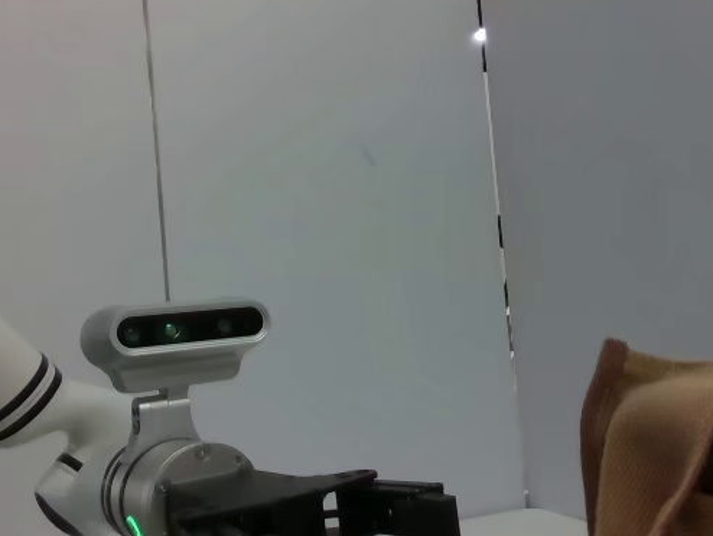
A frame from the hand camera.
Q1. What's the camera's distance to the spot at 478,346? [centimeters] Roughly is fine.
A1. ~106 cm

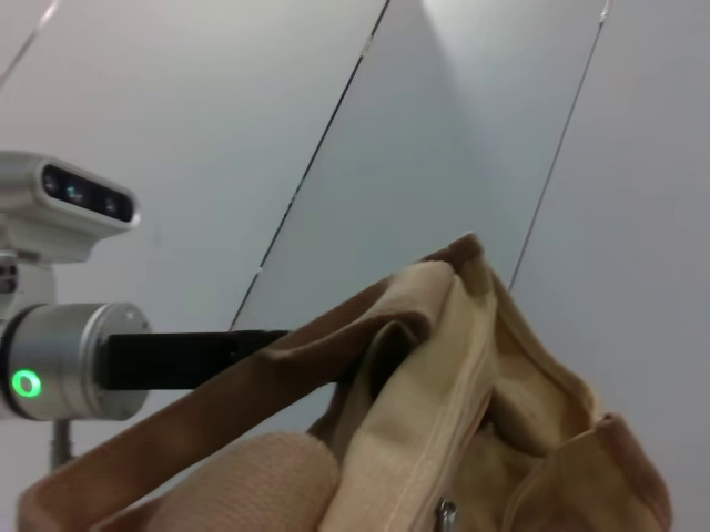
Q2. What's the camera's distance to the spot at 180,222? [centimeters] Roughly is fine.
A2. ~89 cm

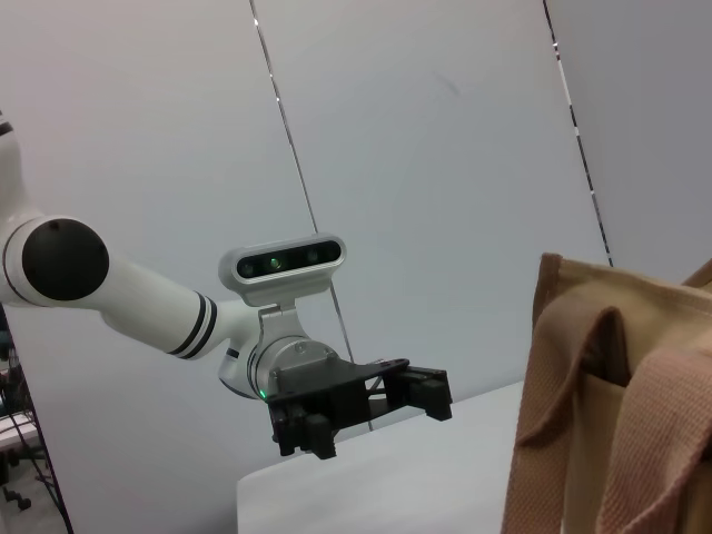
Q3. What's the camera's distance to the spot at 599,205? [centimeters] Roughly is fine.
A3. ~100 cm

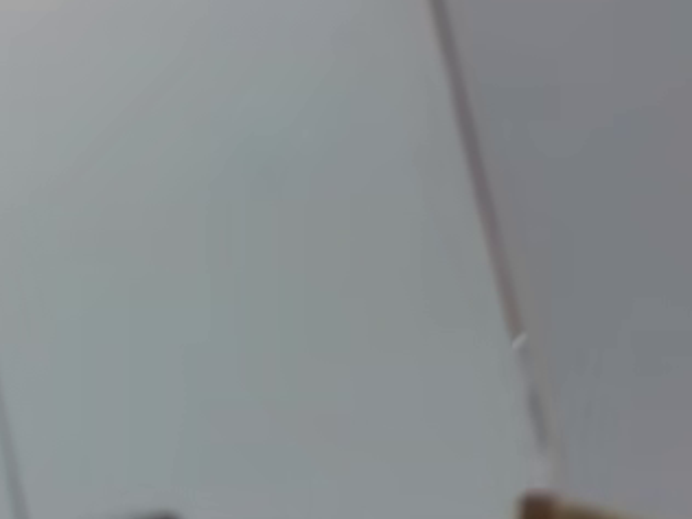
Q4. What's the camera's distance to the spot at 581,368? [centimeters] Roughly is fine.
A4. ~102 cm

